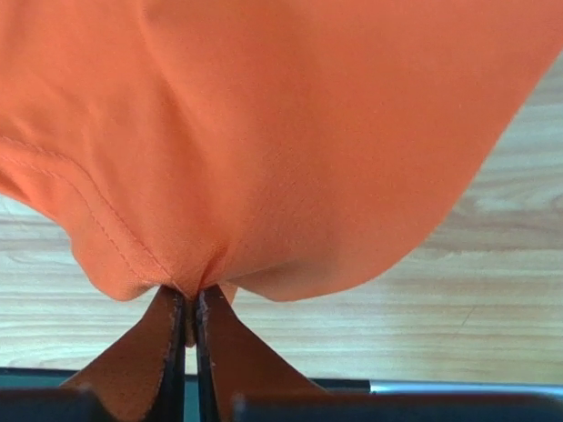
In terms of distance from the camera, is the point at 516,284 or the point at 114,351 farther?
the point at 516,284

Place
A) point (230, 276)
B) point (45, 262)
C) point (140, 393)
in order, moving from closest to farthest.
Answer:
1. point (140, 393)
2. point (230, 276)
3. point (45, 262)

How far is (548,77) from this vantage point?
7.12 inches

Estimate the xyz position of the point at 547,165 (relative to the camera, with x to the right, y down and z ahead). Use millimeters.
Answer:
(80, -14, 193)

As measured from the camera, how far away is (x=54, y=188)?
0.591 ft

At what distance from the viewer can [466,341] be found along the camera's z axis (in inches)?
8.74

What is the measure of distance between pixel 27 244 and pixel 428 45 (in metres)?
0.148

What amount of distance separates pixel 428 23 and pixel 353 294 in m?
0.094

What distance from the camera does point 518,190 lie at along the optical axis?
196 millimetres

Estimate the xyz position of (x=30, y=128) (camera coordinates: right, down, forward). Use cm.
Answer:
(-7.8, -2.6, 17.3)

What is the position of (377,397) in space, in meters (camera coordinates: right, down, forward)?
(0.005, 0.011, 0.035)

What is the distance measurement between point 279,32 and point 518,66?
6.8 centimetres

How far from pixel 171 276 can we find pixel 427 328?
0.107 metres

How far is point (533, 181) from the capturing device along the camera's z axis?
19.5 centimetres

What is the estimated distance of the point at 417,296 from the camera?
0.700 feet

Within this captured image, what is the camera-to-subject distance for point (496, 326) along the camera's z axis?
21.9 cm

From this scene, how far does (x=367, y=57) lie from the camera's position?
0.553ft

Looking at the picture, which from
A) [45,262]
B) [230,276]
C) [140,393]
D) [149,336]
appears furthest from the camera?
[45,262]

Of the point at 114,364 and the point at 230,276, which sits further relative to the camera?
the point at 230,276

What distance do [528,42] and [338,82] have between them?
5.2 centimetres

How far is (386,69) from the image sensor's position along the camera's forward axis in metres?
0.170

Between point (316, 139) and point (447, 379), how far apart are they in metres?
0.117

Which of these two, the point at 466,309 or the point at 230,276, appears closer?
the point at 230,276
